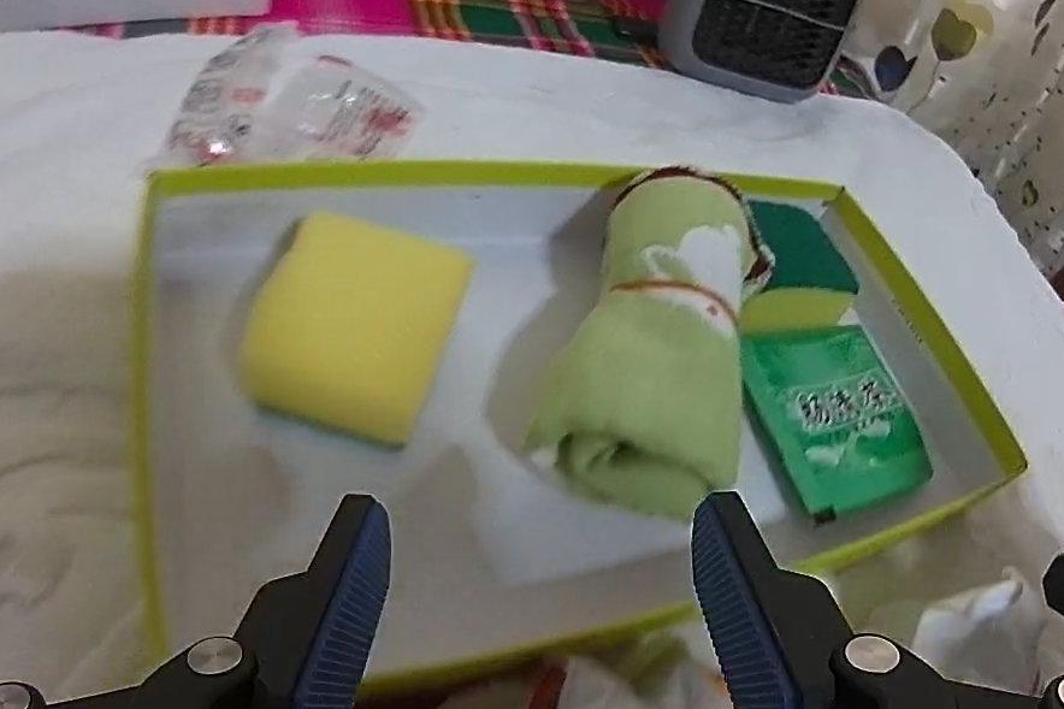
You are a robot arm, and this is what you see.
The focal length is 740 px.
To centre the yellow sponge at [354, 328] in the next shot, should the wrist yaw left or right? Left.
Placing a thin print of this photo face up on a lightbox and looking down, which side would the tray at [926, 334] appear on: left or right? Right.
